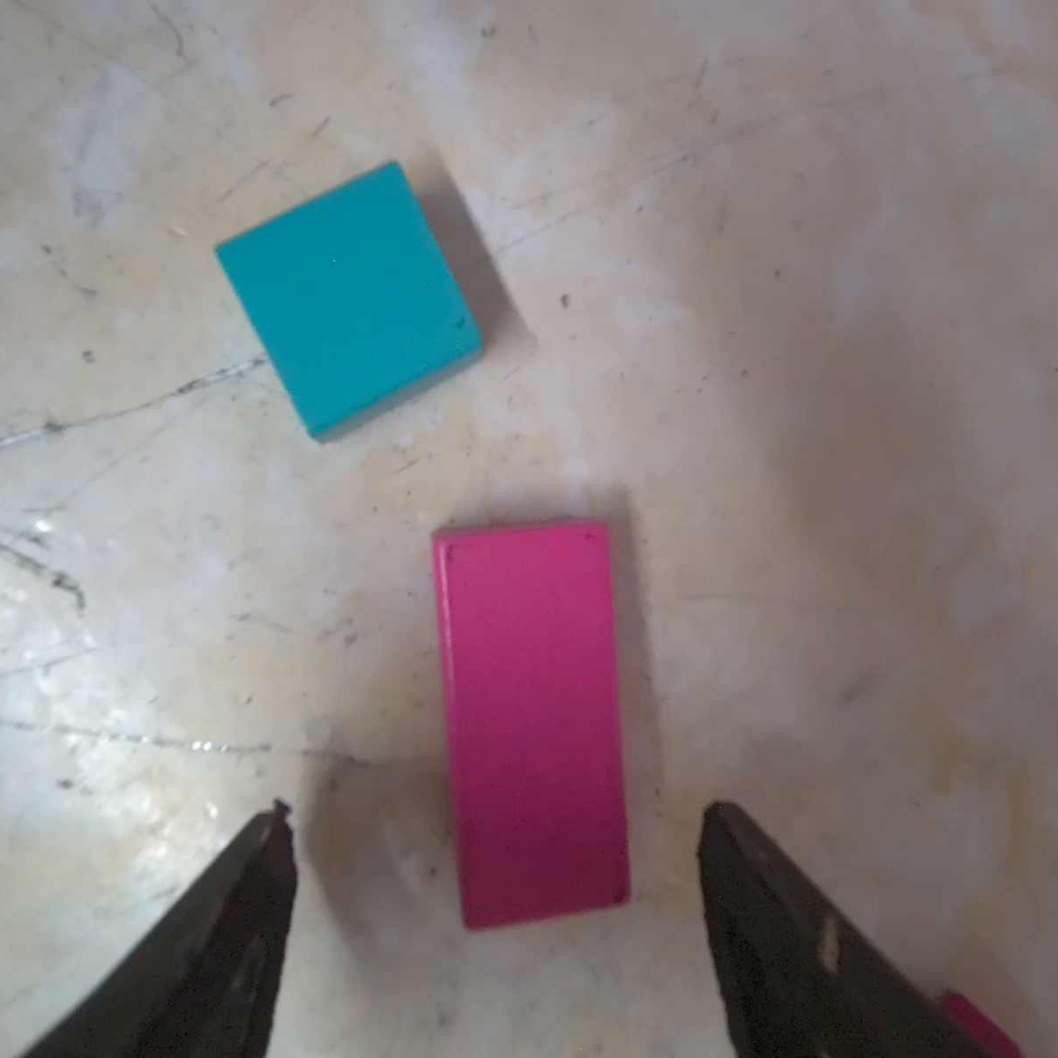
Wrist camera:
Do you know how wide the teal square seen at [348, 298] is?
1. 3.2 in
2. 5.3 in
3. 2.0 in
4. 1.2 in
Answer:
4. 1.2 in
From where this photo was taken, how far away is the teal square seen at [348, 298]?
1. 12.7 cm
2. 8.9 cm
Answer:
2. 8.9 cm
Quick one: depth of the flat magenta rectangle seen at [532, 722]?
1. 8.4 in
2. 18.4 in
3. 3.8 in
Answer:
3. 3.8 in
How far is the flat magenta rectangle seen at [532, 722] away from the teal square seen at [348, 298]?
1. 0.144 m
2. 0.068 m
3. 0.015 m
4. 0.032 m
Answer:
2. 0.068 m
